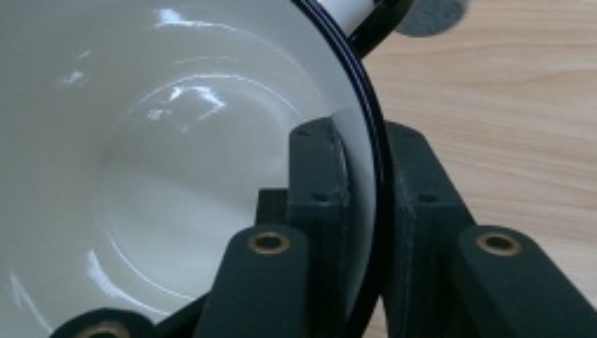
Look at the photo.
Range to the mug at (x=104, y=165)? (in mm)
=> Depth: 121 mm.
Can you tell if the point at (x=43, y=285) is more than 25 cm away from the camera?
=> no
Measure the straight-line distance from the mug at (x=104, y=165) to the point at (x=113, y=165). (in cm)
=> About 0.2 cm, straight-line.
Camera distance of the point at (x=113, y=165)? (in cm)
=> Around 12.2 cm.
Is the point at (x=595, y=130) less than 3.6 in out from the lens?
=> no
